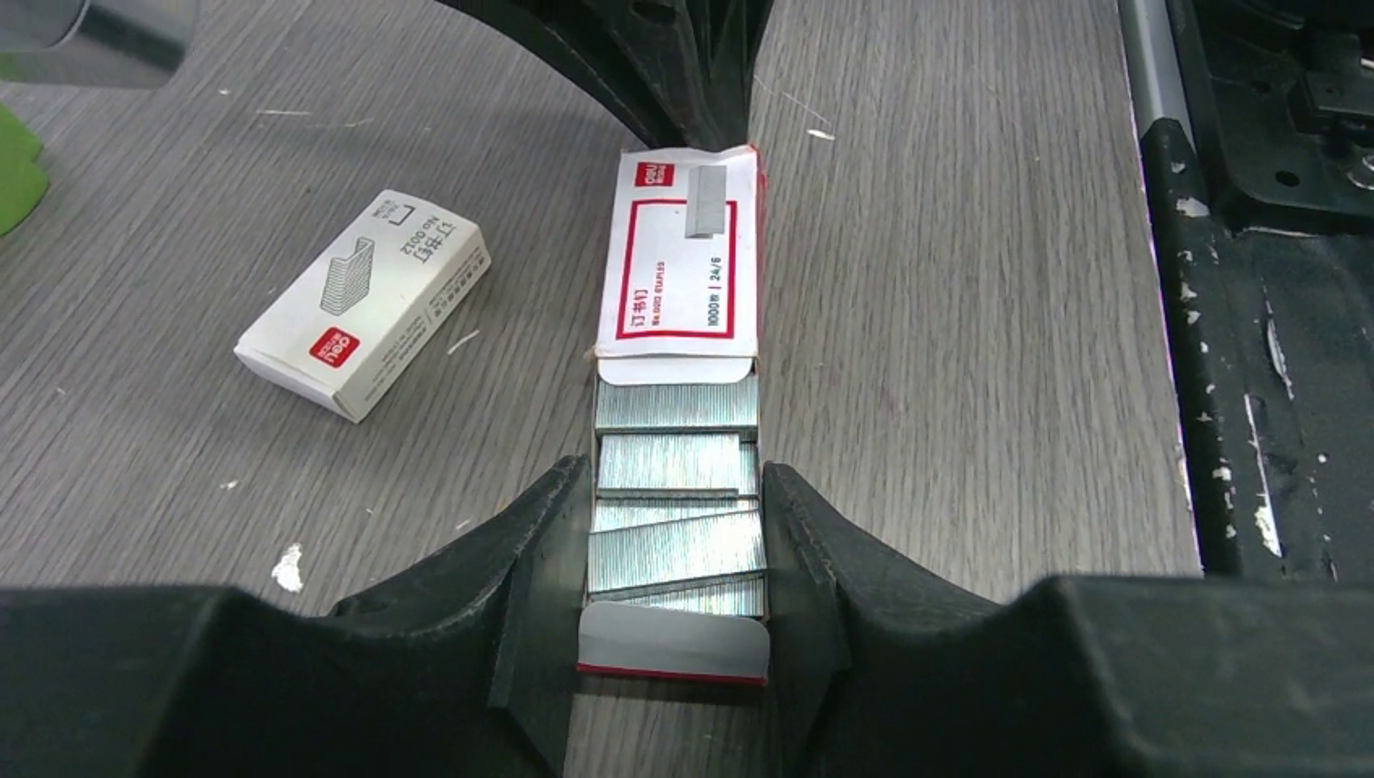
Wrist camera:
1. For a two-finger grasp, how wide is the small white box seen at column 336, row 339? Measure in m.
Probably around 0.033 m.
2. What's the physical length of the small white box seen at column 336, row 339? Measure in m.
Roughly 0.056 m.
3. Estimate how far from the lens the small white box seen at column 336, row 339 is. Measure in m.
About 0.158 m from the camera.
